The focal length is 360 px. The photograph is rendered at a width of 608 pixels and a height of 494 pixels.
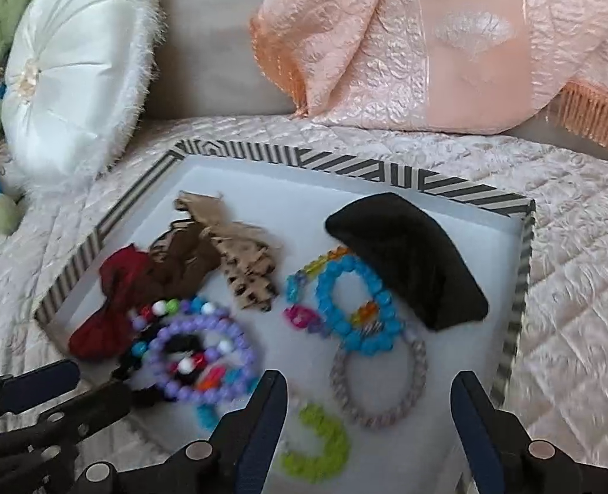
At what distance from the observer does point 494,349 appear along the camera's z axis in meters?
0.170

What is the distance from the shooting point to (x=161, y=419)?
19.6 cm

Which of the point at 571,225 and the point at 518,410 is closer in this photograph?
the point at 518,410

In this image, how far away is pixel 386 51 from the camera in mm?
314

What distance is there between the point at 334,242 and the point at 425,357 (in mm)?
109

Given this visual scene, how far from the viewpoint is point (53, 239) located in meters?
0.384

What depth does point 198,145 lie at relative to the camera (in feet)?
1.130

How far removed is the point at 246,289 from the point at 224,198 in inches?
5.04

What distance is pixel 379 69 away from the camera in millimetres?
329

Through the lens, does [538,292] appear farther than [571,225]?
No

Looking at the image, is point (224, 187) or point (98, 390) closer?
point (98, 390)

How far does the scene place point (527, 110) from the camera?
0.869 ft

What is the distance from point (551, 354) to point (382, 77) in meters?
0.293

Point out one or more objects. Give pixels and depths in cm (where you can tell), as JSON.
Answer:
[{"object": "striped-rim tray", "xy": [514, 318], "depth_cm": 16.0}, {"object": "green bracelet", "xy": [316, 450]}, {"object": "leopard bow", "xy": [246, 264], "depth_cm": 22.1}, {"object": "peach fringed cover", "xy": [507, 6], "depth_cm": 21.7}, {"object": "grey braided band", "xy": [381, 388]}, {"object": "round white cushion", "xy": [79, 67]}]

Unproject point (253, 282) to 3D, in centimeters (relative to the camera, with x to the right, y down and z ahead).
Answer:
(-3.2, 2.2, 22.5)

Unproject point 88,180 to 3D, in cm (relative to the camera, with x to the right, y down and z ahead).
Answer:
(-29.7, -9.7, 43.1)

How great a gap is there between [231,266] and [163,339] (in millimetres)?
65

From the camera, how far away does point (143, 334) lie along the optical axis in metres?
0.223
